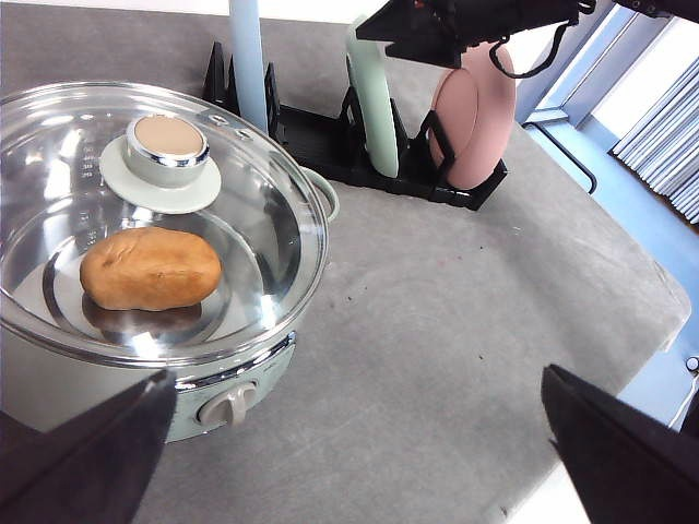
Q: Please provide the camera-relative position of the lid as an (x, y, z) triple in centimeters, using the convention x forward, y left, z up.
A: (43.4, 8.5, 2.9)
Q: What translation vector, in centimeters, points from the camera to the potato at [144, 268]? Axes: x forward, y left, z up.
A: (34.8, 15.3, -0.5)
